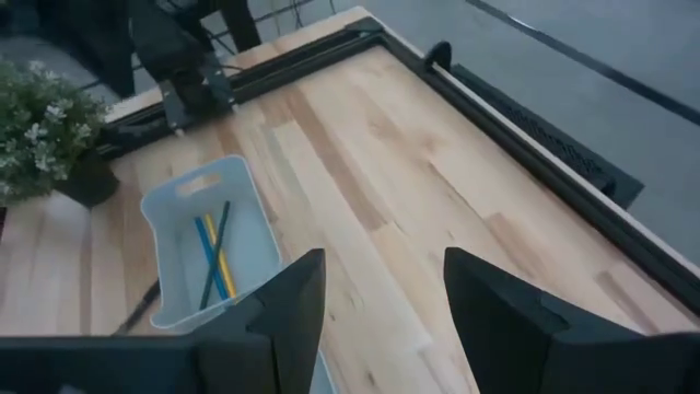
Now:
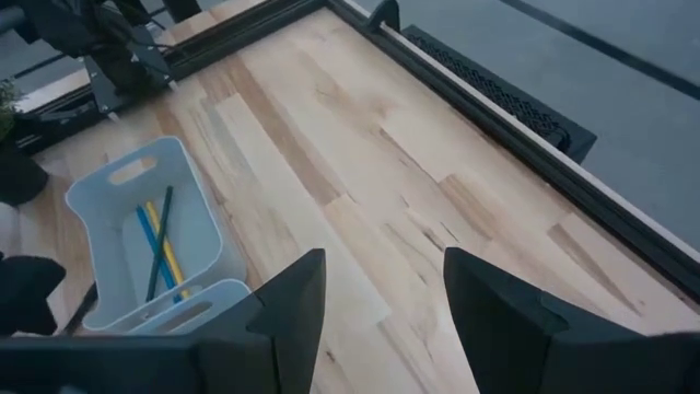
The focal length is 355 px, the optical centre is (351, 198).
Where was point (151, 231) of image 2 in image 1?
[208, 242]
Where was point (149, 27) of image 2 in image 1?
[217, 55]
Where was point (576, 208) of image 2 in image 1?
[625, 256]
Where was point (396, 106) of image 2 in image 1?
[445, 143]
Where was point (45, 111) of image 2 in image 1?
[123, 123]
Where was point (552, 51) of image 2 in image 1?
[596, 95]
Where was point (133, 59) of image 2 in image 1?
[204, 82]
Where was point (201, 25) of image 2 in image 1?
[264, 56]
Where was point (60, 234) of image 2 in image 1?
[126, 236]
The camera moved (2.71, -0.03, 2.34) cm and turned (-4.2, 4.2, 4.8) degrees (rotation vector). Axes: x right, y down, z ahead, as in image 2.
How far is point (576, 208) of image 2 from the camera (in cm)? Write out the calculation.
In image 1: (625, 256)
Lens distortion: small
With the camera's turn undone = (625, 256) rotated by (4.2, -4.2, -4.8) degrees = (587, 207)
Disparity in x = 587 - 576 = 11 px
Pixels from centre = 587 - 351 = 236 px
Depth = (focal length * move right - pixels from centre * move ahead) / disparity = (355 * 2.71 - 236 * 2.34) / 11 = (962.05 - 552.24) / 11 = 409.81 / 11 = 37.3 cm
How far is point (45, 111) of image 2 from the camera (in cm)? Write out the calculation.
In image 1: (123, 123)
Lens distortion: small
With the camera's turn undone = (123, 123) rotated by (4.2, -4.2, -4.8) degrees = (73, 113)
Disparity in x = 73 - 45 = 28 px
Pixels from centre = 73 - 351 = -278 px
Depth = (focal length * move right - pixels from centre * move ahead) / disparity = (355 * 2.71 - (-278) * 2.34) / 28 = (962.05 - (-650.52)) / 28 = 1612.57 / 28 = 57.6 cm
